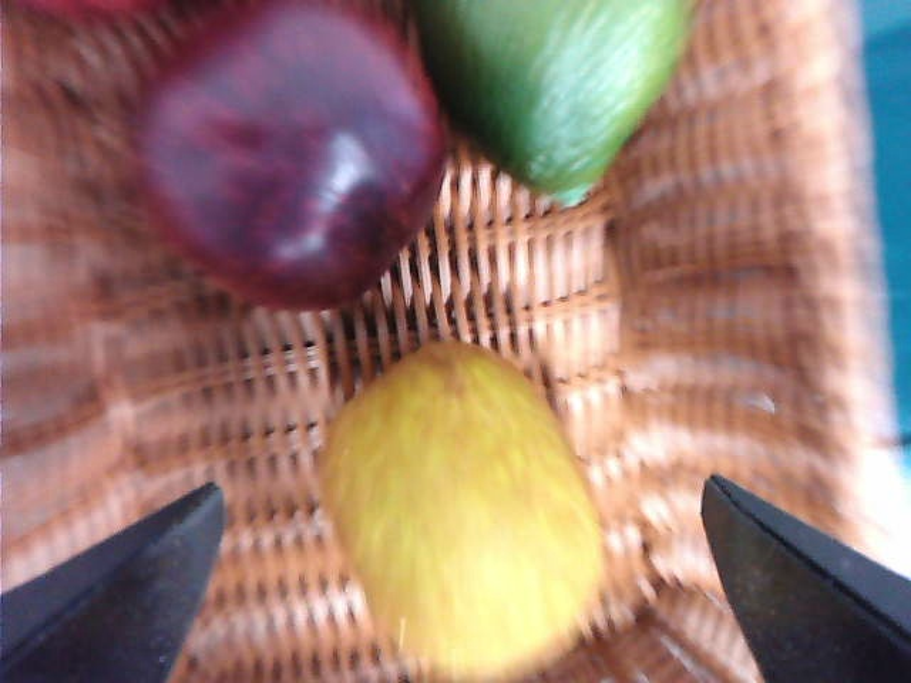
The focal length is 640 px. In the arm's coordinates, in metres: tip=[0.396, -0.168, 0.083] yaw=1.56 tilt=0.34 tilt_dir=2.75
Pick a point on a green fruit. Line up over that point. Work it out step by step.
Green fruit: pixel (557, 78)
Spot straight below the gripper: (469, 494)
Gap right in the image ≈ 0.016 m
Gap up in the image ≈ 0.079 m
Image right, in the arm's axes = (cos(yaw), sin(yaw)) = (cos(1.56), sin(1.56)) = (0.011, 1.000)
Image up, in the arm's axes = (-sin(yaw), cos(yaw)) = (-1.000, 0.011)
Move = gap right × image right + gap up × image up = 0.016 × (0.011, 1.000) + 0.079 × (-1.000, 0.011) = (-0.079, 0.017) m
Target = tip + move = (0.396, -0.168) + (-0.079, 0.017) = (0.317, -0.151) m
Length of the move = √((-0.079)² + 0.017²) = 0.081 m
Already lined up (within 0.02 m)? 0.081 ≥ 0.02, so no
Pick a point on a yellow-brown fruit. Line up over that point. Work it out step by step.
Yellow-brown fruit: pixel (461, 505)
Spot straight below the gripper: (469, 494)
Gap right in the image ≈ -0.001 m
Gap up in the image ≈ -0.002 m
Image right, in the arm's axes = (cos(yaw), sin(yaw)) = (cos(1.56), sin(1.56)) = (0.011, 1.000)
Image up, in the arm's axes = (-sin(yaw), cos(yaw)) = (-1.000, 0.011)
Move = gap right × image right + gap up × image up = -0.001 × (0.011, 1.000) + (-0.002) × (-1.000, 0.011) = (0.002, -0.001) m
Target = tip + move = (0.396, -0.168) + (0.002, -0.001) = (0.398, -0.169) m
Length of the move = √(0.002² + (-0.001)²) = 0.002 m
Already lined up (within 0.02 m)? 0.002 < 0.02, so yes
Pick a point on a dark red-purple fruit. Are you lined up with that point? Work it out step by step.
Dark red-purple fruit: pixel (291, 150)
Spot straight below the gripper: (469, 494)
Gap right in the image ≈ -0.031 m
Gap up in the image ≈ 0.062 m
Image right, in the arm's axes = (cos(yaw), sin(yaw)) = (cos(1.56), sin(1.56)) = (0.011, 1.000)
Image up, in the arm's axes = (-sin(yaw), cos(yaw)) = (-1.000, 0.011)
Move = gap right × image right + gap up × image up = -0.031 × (0.011, 1.000) + 0.062 × (-1.000, 0.011) = (-0.062, -0.030) m
Target = tip + move = (0.396, -0.168) + (-0.062, -0.030) = (0.334, -0.198) m
Length of the move = √((-0.062)² + (-0.030)²) = 0.069 m
Lined up (within 0.02 m)? 0.069 ≥ 0.02, so no
